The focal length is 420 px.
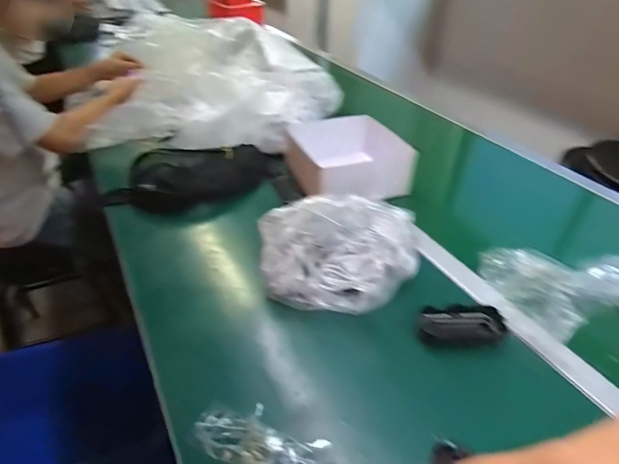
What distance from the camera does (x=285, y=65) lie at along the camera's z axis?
3.884 ft

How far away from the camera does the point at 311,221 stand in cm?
61.0

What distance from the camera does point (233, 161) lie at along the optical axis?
868 mm

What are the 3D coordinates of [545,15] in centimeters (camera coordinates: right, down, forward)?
(116.4, -107.0, 205.9)

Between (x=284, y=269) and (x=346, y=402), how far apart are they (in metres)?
0.207

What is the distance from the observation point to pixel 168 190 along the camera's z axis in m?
0.797

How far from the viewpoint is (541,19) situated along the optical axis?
208.2 cm

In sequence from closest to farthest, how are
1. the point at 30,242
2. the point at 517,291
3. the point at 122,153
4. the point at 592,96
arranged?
the point at 517,291 → the point at 122,153 → the point at 30,242 → the point at 592,96

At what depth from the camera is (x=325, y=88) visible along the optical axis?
1.168 m

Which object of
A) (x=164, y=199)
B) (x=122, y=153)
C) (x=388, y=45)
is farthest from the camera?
(x=388, y=45)

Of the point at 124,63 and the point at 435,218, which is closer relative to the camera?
the point at 124,63

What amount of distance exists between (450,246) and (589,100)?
1079mm

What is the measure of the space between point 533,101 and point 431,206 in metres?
0.802

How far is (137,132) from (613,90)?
2.333m

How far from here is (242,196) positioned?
0.849 meters

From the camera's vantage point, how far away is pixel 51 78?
4.126 ft

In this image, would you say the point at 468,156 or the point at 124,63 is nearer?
the point at 124,63

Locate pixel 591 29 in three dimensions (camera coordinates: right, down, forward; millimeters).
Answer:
(1369, -984, 2026)

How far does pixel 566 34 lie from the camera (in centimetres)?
207.0

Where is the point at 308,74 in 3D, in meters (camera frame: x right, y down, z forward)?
(-0.003, -0.452, 1.197)

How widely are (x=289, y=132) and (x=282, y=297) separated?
38.5 centimetres

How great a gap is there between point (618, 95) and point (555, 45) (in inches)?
17.07

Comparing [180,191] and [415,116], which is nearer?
[180,191]
